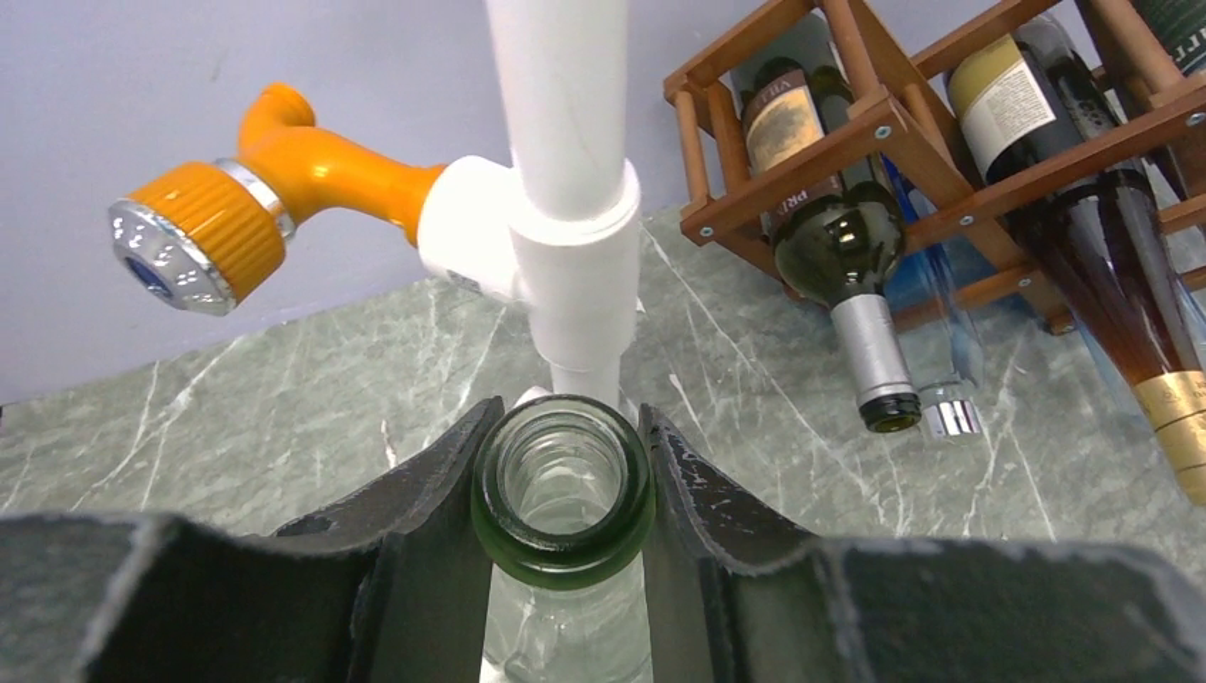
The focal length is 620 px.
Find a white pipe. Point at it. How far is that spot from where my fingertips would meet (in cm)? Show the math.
Where the fingertips would meet: pixel (576, 417), depth ≈ 14.9 cm
White pipe: pixel (559, 36), depth ≈ 10.5 cm
Forward = object depth − fingertip depth = 10.5 − 14.9 = -4.4 cm
Right of the fingertips ≈ -0.1 cm
Down from the fingertips ≈ -7.1 cm
Distance = √(forward² + right² + down²) = √((-4.4)² + (-0.1)² + (-7.1)²) = 8.4 cm
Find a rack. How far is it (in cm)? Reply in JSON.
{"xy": [902, 127], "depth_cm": 29.4}
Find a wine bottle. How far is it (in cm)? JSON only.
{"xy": [1027, 103], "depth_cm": 37.3}
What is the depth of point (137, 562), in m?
0.03
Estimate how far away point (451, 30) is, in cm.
37.3
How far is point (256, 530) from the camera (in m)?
0.43
